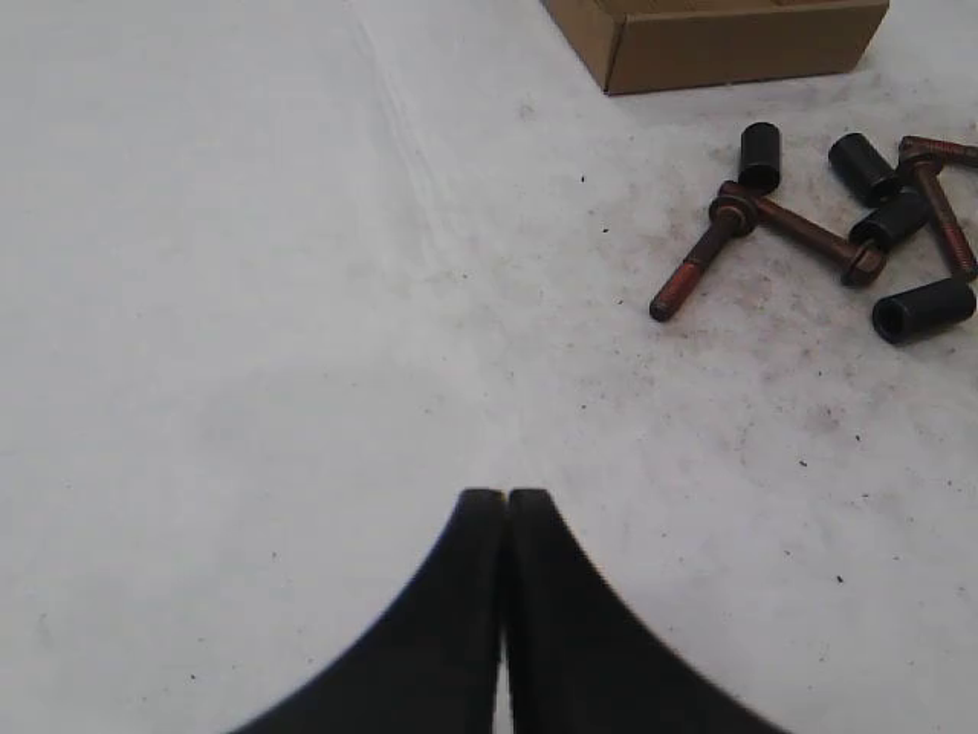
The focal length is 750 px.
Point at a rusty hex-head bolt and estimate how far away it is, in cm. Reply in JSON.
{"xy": [731, 213], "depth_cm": 31.5}
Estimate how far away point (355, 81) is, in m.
0.368
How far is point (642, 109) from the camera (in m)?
0.376
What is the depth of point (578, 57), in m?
0.404
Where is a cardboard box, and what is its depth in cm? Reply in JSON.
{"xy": [636, 45], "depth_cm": 36.1}
